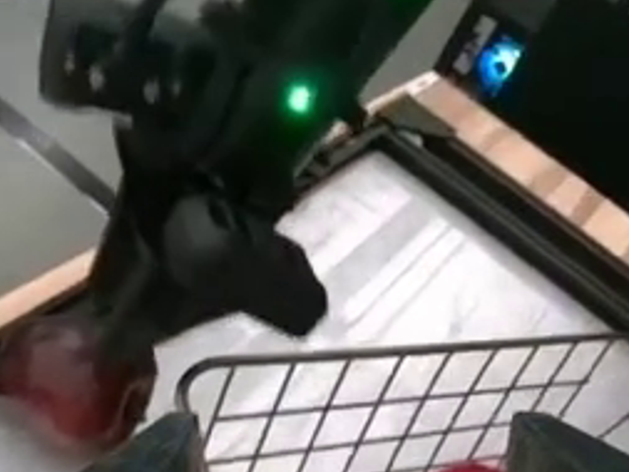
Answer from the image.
Prompt: What depth does the camera see point 150,386 at, in mm? Number only.
Response: 395

Prompt: Please tell me the depth of point 302,195 as seen from the camera. Report lengths in mm. Number only.
Response: 628

Prompt: How far do you reckon point 481,28 is from point 302,195, in mm? Number only.
Response: 1741

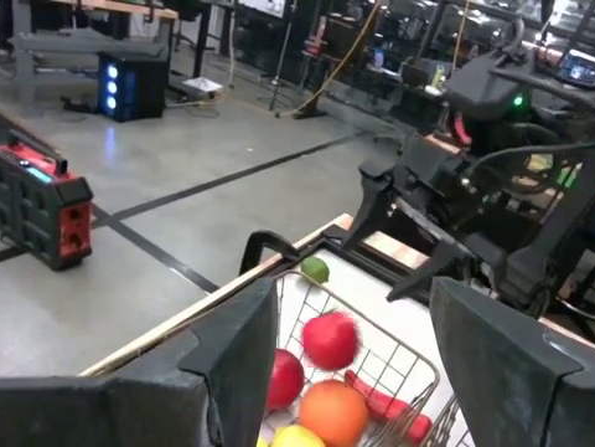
Prompt: What depth does the camera see point 60,353 at, in mm? Number only.
Response: 1431

Prompt: Please tell me the depth of point 337,198 as seen from the camera. Report lengths in mm. Number only.
Response: 3276

Prompt: How far do you reckon point 467,39 is from point 50,163, in mm? Number only.
Response: 4592

